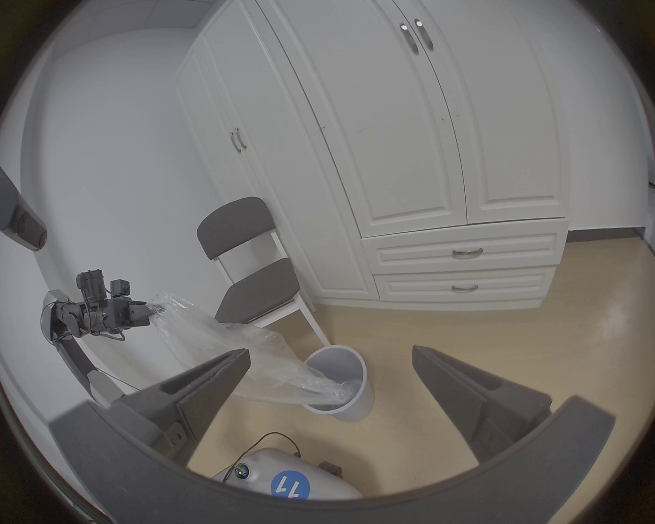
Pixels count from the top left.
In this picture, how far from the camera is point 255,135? The distance between the lens and point 255,135 is 62.4 cm.
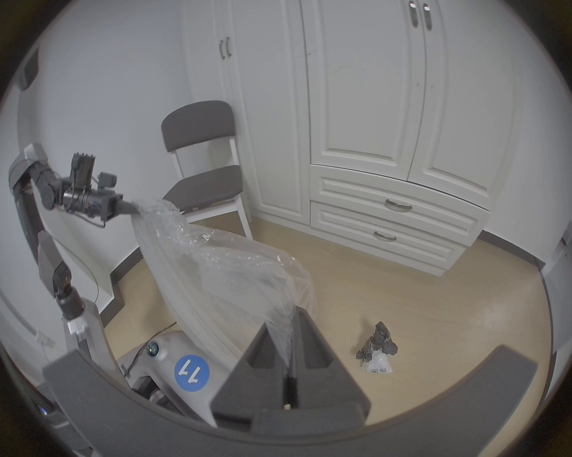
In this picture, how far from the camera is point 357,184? The distance between the lens and point 357,184 is 58.5 cm.
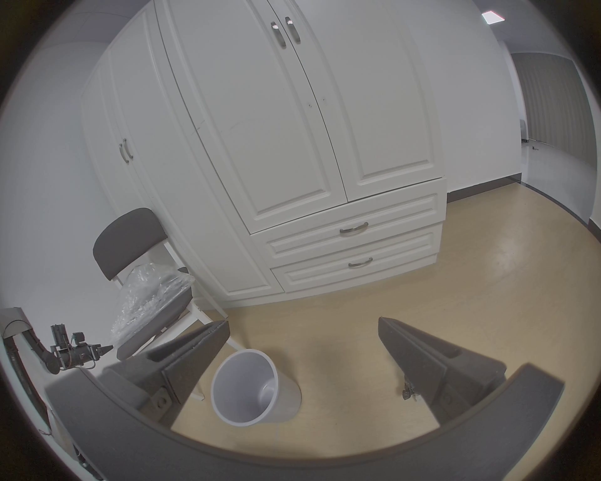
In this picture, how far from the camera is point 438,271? The distance between the lens and point 438,271 is 64.1 cm.
